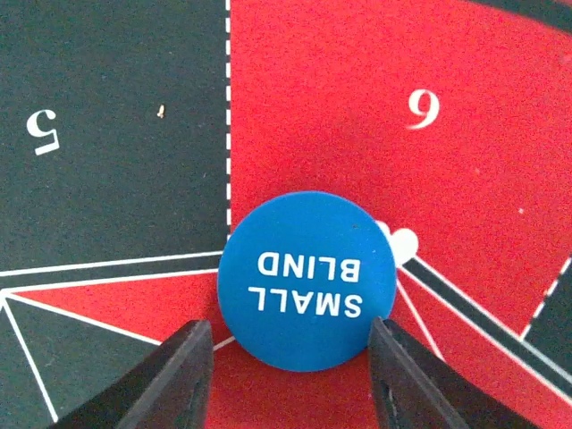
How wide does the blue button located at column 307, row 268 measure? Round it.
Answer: ~2 in
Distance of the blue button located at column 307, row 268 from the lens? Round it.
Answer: ~4 in
